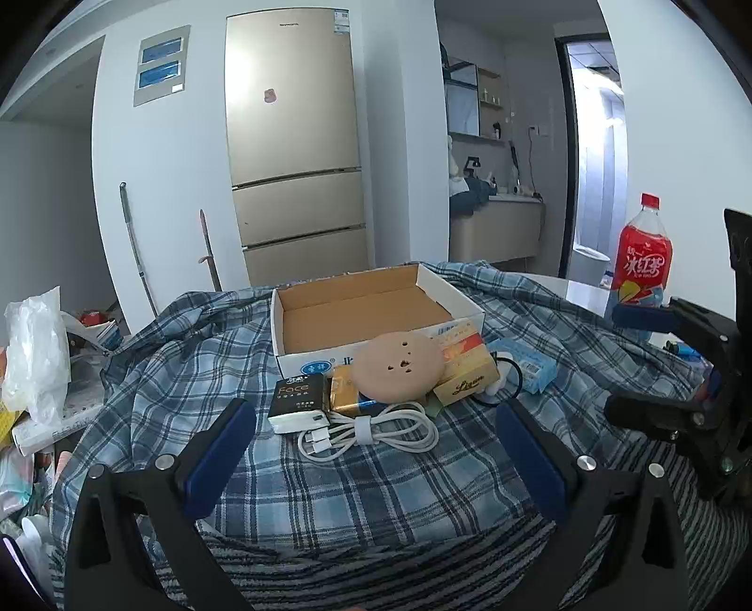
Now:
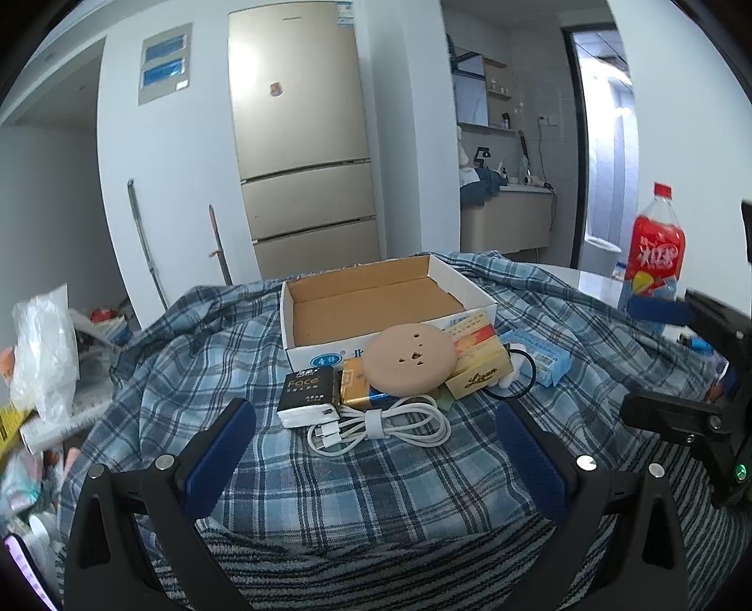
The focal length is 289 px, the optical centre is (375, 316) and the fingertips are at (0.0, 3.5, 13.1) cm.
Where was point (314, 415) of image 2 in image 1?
[304, 421]
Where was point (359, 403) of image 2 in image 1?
[348, 410]
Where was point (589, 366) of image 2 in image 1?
[575, 374]
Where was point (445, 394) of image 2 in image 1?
[433, 401]
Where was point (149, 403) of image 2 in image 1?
[140, 408]
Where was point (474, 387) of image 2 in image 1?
[461, 395]
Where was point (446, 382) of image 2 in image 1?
[434, 390]
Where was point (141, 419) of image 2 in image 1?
[133, 424]
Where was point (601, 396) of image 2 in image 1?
[587, 403]
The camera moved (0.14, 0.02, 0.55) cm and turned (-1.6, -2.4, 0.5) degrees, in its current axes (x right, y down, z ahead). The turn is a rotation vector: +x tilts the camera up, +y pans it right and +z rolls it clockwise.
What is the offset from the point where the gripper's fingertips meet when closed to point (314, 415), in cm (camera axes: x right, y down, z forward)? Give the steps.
Match in image 1: (304, 421)
Lens distortion: small
Corrected for the turn = (304, 421) rotated by (1.6, 2.4, -0.5) degrees = (318, 412)
Shift in x = 318 - 314 = 4 px, too small to triangulate
Estimated depth ≈ 21.9 cm
Right of the camera ≈ -5.0 cm
Down from the camera ≈ 7.9 cm
From the fingertips = (right, down, depth) - fingertips = (-5.0, 7.9, 21.9) - (0.0, 3.5, 13.1) = (-5.0, 4.4, 8.8) cm
Would closing now pinch that exact spot? no
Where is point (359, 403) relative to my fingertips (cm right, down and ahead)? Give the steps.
Match in image 1: (348, 410)
Lens distortion: small
Corrected for the turn = (348, 410) rotated by (1.6, 2.4, -0.5) degrees = (361, 401)
Shift in x = 361 - 359 = 2 px, too small to triangulate
Estimated depth ≈ 24.2 cm
Right of the camera ≈ -1.4 cm
Down from the camera ≈ 7.5 cm
From the fingertips = (right, down, depth) - fingertips = (-1.4, 7.5, 24.2) - (0.0, 3.5, 13.1) = (-1.4, 4.0, 11.1) cm
Would closing now pinch that exact spot? no
